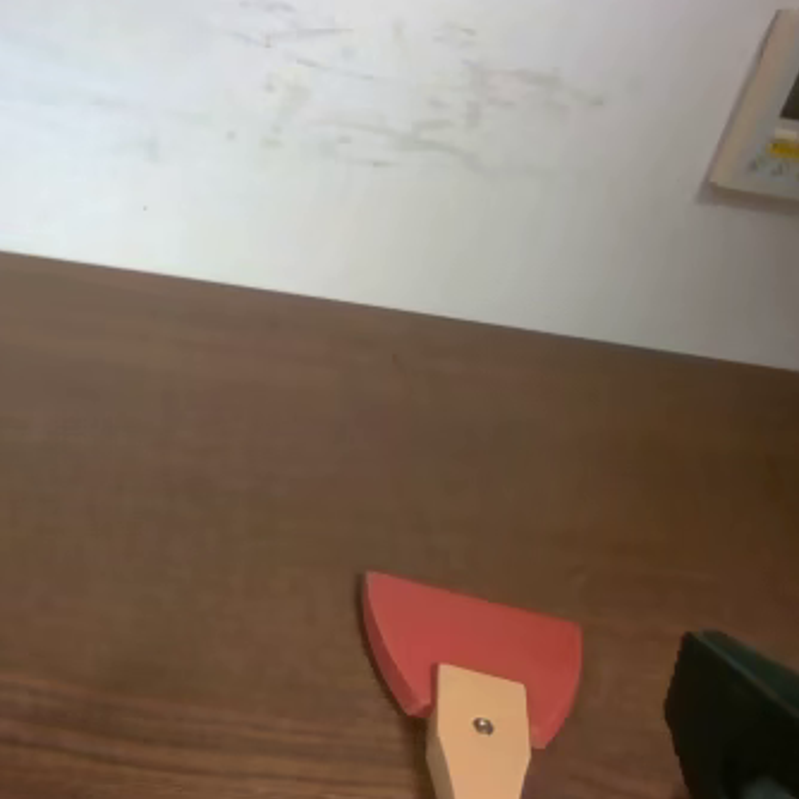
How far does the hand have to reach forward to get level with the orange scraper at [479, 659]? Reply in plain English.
Depth-wise, along the approach, the orange scraper at [479, 659] lies in front of the fingers by 167 millimetres.
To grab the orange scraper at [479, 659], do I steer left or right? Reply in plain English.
To center on the orange scraper at [479, 659], the arm must translate right.
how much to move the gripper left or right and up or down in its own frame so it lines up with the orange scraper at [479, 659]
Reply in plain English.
The sideways and vertical offset from the gripper's axis to the orange scraper at [479, 659] is 76 millimetres right and 161 millimetres down.
